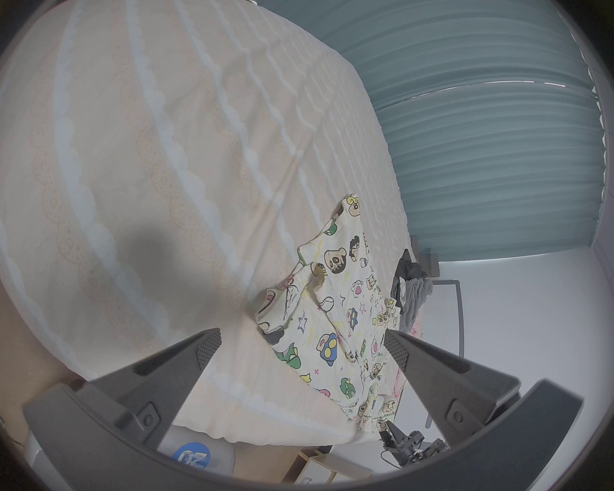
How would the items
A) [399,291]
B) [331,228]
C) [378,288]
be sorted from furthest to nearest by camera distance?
[399,291]
[378,288]
[331,228]

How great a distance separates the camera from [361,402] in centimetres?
29.9

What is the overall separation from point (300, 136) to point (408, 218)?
1.72m

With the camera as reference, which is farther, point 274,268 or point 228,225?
point 274,268

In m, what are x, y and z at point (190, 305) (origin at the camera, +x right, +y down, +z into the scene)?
(-0.086, 0.045, 0.111)

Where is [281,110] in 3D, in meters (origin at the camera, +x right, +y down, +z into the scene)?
(-0.036, -0.195, 0.212)

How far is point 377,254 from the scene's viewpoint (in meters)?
0.50

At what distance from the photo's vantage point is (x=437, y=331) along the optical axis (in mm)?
1138

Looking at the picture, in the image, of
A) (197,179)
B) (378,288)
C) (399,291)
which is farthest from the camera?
(399,291)

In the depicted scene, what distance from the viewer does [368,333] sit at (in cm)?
40.0

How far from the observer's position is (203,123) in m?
0.12

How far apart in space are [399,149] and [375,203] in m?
1.07

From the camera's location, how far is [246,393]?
13.2 cm

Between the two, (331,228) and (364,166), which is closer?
(331,228)

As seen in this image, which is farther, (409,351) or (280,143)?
(280,143)

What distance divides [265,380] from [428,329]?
5.164ft

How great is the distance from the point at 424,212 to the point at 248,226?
5.895 ft

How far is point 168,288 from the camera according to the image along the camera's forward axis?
0.10 metres

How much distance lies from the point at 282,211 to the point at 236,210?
0.206 feet

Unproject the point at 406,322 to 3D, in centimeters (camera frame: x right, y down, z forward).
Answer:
(43.0, 33.0, 65.5)

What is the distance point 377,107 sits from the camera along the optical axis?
1.07 metres

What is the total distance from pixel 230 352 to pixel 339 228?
234 millimetres

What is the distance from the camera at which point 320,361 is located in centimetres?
21.1
